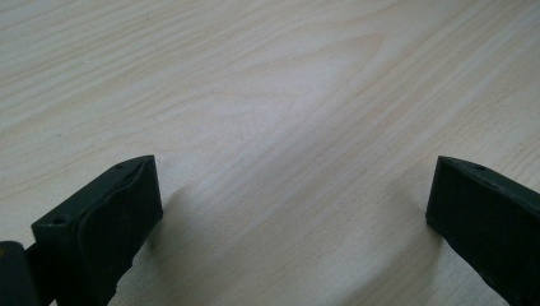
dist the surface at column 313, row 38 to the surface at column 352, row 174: 7.1 cm
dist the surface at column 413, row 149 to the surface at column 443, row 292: 5.0 cm
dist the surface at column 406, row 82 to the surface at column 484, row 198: 7.2 cm
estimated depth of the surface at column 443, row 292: 8.7 cm
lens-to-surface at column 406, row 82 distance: 12.2 cm
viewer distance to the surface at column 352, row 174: 10.4 cm
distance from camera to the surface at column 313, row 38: 13.4 cm
